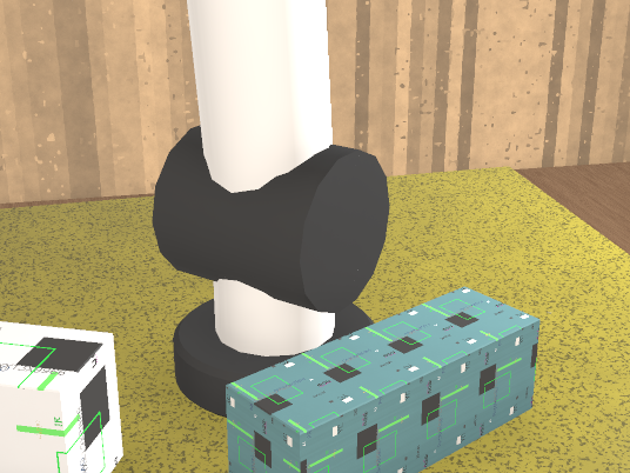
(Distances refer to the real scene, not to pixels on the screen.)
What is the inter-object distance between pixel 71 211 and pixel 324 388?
51.6cm

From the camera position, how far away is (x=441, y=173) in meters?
1.11

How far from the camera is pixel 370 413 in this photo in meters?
0.56

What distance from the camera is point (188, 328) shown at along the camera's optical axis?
0.70 m

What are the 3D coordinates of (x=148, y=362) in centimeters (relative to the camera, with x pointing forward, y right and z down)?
(72.8, -11.7, 9.0)

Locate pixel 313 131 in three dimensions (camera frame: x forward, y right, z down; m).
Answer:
(0.614, -0.001, -0.064)

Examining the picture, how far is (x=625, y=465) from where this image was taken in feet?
1.99

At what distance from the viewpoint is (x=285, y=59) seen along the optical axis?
1.916 ft

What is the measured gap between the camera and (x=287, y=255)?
60.4 cm

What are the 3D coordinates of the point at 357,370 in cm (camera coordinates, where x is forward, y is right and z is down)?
(58.2, 2.5, 7.7)

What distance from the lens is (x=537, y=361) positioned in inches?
28.52

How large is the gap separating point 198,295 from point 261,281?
8.23 inches

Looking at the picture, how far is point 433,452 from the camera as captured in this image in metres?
0.61

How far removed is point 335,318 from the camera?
2.341 ft
